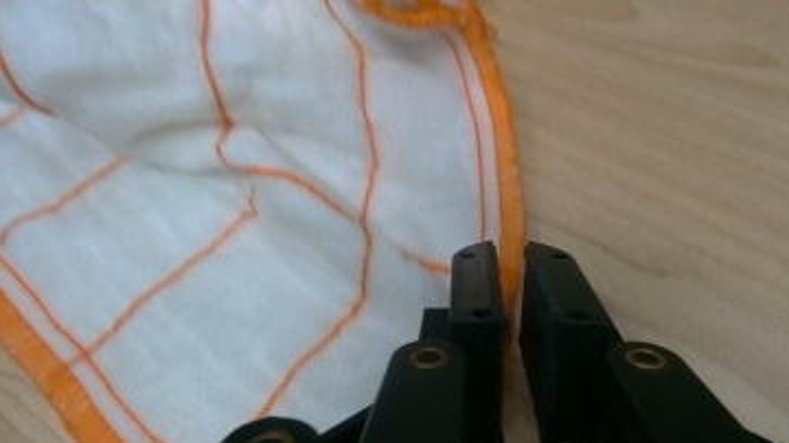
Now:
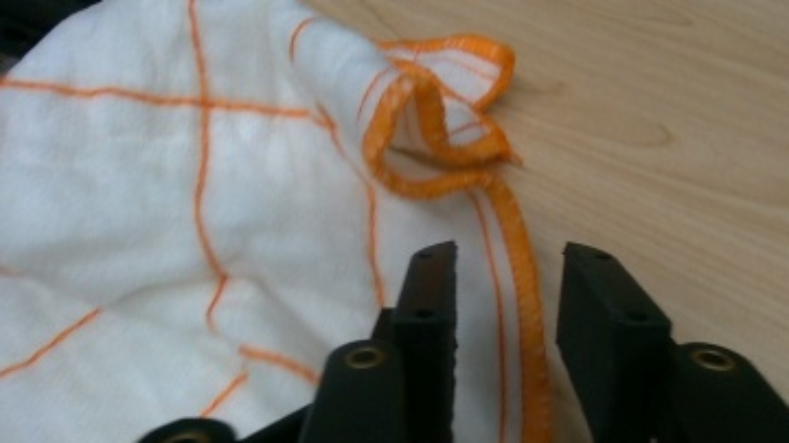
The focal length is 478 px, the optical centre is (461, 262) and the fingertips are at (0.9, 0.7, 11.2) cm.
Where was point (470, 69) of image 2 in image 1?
out of view
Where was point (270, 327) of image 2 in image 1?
[274, 159]
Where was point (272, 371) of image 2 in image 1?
[278, 183]
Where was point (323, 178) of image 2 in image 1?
[316, 38]
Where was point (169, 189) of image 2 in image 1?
[177, 32]
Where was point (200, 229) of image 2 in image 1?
[207, 68]
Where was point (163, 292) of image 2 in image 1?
[174, 135]
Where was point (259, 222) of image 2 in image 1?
[261, 64]
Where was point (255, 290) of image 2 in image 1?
[257, 136]
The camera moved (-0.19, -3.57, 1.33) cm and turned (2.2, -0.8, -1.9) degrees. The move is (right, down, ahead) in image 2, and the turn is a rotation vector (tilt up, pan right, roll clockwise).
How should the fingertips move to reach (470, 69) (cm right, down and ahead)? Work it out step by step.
In image 1: out of view, so can't triangulate
Depth by eye ~ 16.9 cm
Right of the camera = (x - centre x) * depth / focal length = (470 - 461) * 16.9 / 478 = 0.3 cm
Down from the camera = (y - centre y) * depth / focal length = (69 - 262) * 16.9 / 478 = -6.8 cm
From the fingertips = (right, down, depth) - fingertips = (0.3, -6.8, 16.9) - (0.9, 0.7, 11.2) = (-0.6, -7.5, 5.7) cm
Between the fingers? no
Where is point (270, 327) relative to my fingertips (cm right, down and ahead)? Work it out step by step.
In image 1: (274, 159)
Lens distortion: small
Corrected for the turn = (274, 159) rotated by (-2.2, 0.8, 1.9) degrees = (286, 173)
Shift in y = 173 - 327 = -154 px
Pixels from centre = 173 - 262 = -89 px
Depth = (focal length * move down - pixels from centre * move ahead) / shift = (478 * (-3.57) - (-89) * 1.33) / (-154) = (-1706.46 - (-118.37)) / (-154) = -1588.09 / (-154) = 10.3 cm
Right of the camera = (x - centre x) * depth / focal length = (270 - 461) * 10.3 / 478 = -4.1 cm
Down from the camera = (y - centre y) * depth / focal length = (327 - 262) * 10.3 / 478 = 1.4 cm
From the fingertips = (right, down, depth) - fingertips = (-4.1, 1.4, 10.3) - (0.9, 0.7, 11.2) = (-5.0, 0.7, -0.9) cm
Between the fingers? no
